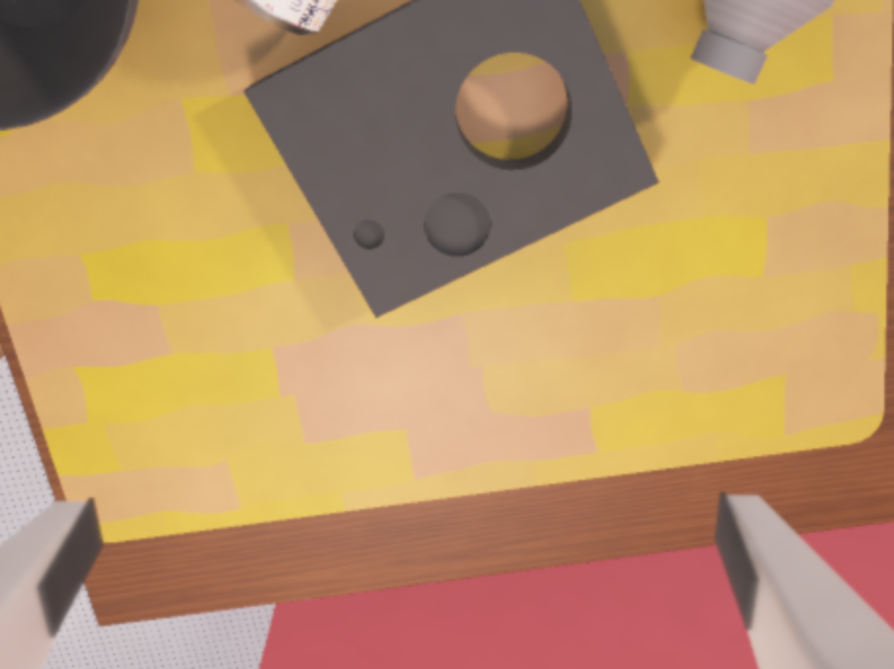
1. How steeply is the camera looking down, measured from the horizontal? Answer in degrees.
67°.
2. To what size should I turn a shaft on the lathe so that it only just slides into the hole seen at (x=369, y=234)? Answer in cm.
1.4 cm.
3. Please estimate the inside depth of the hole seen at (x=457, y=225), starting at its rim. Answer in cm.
0.5 cm.
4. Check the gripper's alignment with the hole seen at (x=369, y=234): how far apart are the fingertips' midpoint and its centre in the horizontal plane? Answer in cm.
5.9 cm.
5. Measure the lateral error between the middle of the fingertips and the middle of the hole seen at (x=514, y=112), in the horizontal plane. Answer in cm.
3.5 cm.
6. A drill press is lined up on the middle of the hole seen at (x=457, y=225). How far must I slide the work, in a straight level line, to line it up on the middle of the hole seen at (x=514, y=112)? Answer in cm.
5.8 cm.
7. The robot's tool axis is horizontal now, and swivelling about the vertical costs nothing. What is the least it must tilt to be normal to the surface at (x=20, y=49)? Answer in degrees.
45°.
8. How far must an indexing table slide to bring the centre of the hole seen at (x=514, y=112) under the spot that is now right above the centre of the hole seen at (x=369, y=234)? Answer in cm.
8.7 cm.
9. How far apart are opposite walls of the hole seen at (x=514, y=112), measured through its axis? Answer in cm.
5.2 cm.
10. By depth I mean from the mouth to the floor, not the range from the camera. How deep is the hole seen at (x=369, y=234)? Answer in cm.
0.4 cm.
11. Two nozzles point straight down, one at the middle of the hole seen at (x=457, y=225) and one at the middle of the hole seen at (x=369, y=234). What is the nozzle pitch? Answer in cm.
4.1 cm.
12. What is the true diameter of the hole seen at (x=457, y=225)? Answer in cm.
3.1 cm.
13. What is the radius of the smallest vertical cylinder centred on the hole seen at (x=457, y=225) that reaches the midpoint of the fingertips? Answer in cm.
4.7 cm.
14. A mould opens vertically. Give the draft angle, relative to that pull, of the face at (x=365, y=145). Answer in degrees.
90°.
